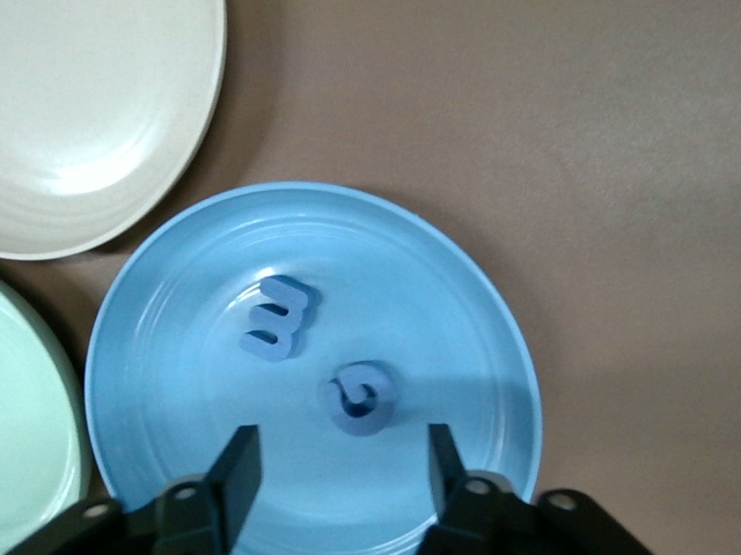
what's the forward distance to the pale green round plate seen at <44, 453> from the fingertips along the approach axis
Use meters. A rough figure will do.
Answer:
0.07 meters
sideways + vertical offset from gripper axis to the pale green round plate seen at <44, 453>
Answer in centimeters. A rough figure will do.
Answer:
16 centimeters left, then 4 centimeters down
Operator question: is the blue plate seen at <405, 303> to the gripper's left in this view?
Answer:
No
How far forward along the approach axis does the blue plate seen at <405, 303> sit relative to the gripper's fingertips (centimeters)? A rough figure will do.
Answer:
3 centimeters
